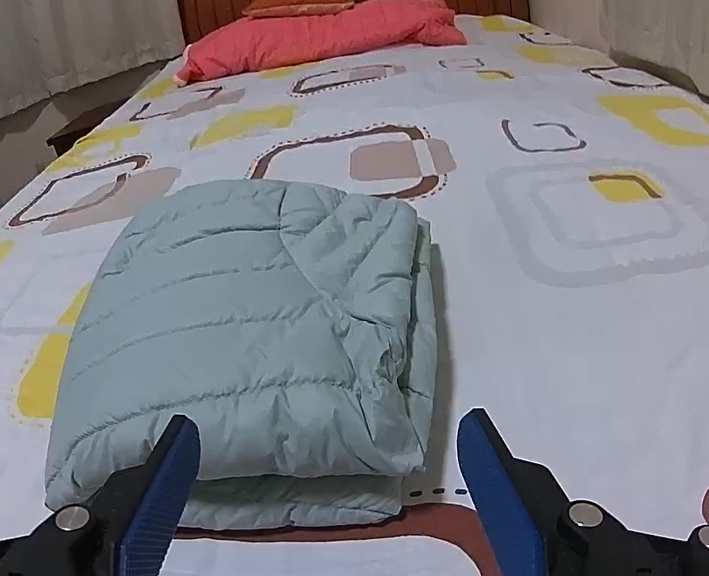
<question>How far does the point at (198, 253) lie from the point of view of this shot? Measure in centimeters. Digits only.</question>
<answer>29.8</answer>
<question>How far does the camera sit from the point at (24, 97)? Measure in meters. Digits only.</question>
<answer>1.677</answer>
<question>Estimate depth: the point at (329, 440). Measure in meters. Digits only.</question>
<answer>0.190</answer>
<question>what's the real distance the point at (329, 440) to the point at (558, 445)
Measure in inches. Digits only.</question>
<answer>5.2</answer>
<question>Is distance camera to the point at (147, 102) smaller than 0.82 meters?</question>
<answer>No</answer>
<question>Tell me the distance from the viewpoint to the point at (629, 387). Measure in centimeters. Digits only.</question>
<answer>25.3</answer>
